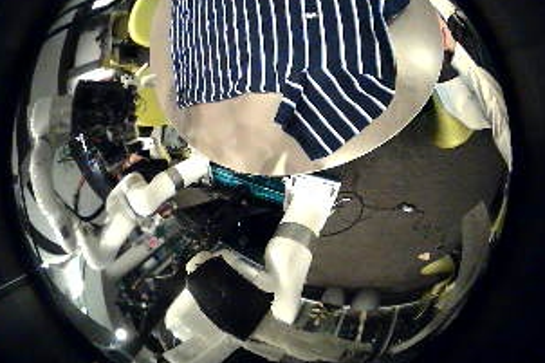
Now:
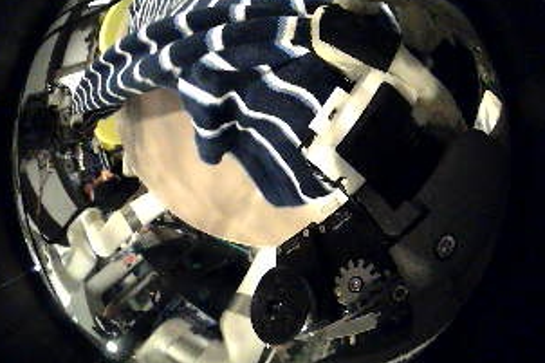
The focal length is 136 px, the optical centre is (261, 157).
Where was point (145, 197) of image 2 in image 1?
[188, 160]
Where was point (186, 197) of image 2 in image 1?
[244, 142]
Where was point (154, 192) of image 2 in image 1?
[202, 149]
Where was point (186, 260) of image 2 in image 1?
[229, 212]
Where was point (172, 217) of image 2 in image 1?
[209, 181]
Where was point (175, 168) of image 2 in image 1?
[239, 117]
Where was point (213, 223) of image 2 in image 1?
[267, 160]
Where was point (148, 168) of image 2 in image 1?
[204, 127]
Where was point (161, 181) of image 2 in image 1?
[218, 134]
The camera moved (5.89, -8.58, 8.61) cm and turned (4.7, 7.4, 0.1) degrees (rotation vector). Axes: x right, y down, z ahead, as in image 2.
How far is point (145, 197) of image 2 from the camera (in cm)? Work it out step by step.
Same point in image 1: (188, 160)
Lens distortion: too large to triangulate
Depth by eye ≈ 37.8 cm
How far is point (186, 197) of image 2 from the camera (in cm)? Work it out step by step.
Same point in image 1: (244, 142)
Lens distortion: too large to triangulate
Depth by eye ≈ 23.1 cm
